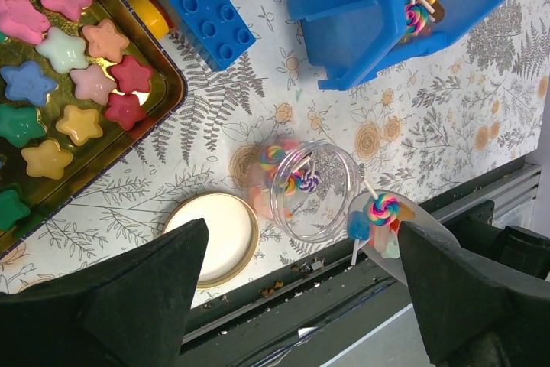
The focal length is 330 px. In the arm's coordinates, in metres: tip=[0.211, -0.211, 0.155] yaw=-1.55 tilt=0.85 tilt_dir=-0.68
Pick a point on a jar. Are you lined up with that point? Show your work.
Jar: pixel (302, 199)
Where the gripper would land, going straight down: (193, 172)
Gap right in the picture ≈ 0.106 m
Gap up in the picture ≈ -0.041 m
Picture right, in the arm's axes = (cos(yaw), sin(yaw)) = (cos(-1.55), sin(-1.55)) = (0.021, -1.000)
Picture up, in the arm's axes = (-sin(yaw), cos(yaw)) = (1.000, 0.021)
Move = gap right × picture right + gap up × picture up = 0.106 × (0.021, -1.000) + (-0.041) × (1.000, 0.021) = (-0.039, -0.107) m
New position = tip + move = (0.211, -0.211) + (-0.039, -0.107) = (0.172, -0.318) m
Distance to move = √((-0.039)² + (-0.107)²) = 0.114 m
Lined up (within 0.02 m)? 0.114 ≥ 0.02, so no
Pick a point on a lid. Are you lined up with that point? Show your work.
Lid: pixel (228, 214)
Where the gripper would land, going straight down: (193, 172)
Gap right in the picture ≈ 0.025 m
Gap up in the picture ≈ -0.041 m
Picture right, in the arm's axes = (cos(yaw), sin(yaw)) = (cos(-1.55), sin(-1.55)) = (0.021, -1.000)
Picture up, in the arm's axes = (-sin(yaw), cos(yaw)) = (1.000, 0.021)
Move = gap right × picture right + gap up × picture up = 0.025 × (0.021, -1.000) + (-0.041) × (1.000, 0.021) = (-0.040, -0.026) m
New position = tip + move = (0.211, -0.211) + (-0.040, -0.026) = (0.171, -0.237) m
Distance to move = √((-0.040)² + (-0.026)²) = 0.048 m
Lined up (within 0.02 m)? 0.048 ≥ 0.02, so no
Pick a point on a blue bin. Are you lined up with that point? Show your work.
Blue bin: pixel (354, 28)
Where the gripper would land, going straight down: (193, 172)
Gap right in the picture ≈ 0.096 m
Gap up in the picture ≈ 0.105 m
Picture right, in the arm's axes = (cos(yaw), sin(yaw)) = (cos(-1.55), sin(-1.55)) = (0.021, -1.000)
Picture up, in the arm's axes = (-sin(yaw), cos(yaw)) = (1.000, 0.021)
Move = gap right × picture right + gap up × picture up = 0.096 × (0.021, -1.000) + 0.105 × (1.000, 0.021) = (0.107, -0.094) m
New position = tip + move = (0.211, -0.211) + (0.107, -0.094) = (0.318, -0.305) m
Distance to move = √(0.107² + (-0.094)²) = 0.142 m
Lined up (within 0.02 m)? 0.142 ≥ 0.02, so no
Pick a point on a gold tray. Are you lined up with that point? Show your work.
Gold tray: pixel (45, 193)
Where the gripper would land, going straight down: (193, 172)
Gap right in the picture ≈ -0.096 m
Gap up in the picture ≈ 0.000 m
Picture right, in the arm's axes = (cos(yaw), sin(yaw)) = (cos(-1.55), sin(-1.55)) = (0.021, -1.000)
Picture up, in the arm's axes = (-sin(yaw), cos(yaw)) = (1.000, 0.021)
Move = gap right × picture right + gap up × picture up = -0.096 × (0.021, -1.000) + 0.000 × (1.000, 0.021) = (-0.002, 0.096) m
New position = tip + move = (0.211, -0.211) + (-0.002, 0.096) = (0.209, -0.115) m
Distance to move = √((-0.002)² + 0.096²) = 0.096 m
Lined up (within 0.02 m)? 0.096 ≥ 0.02, so no
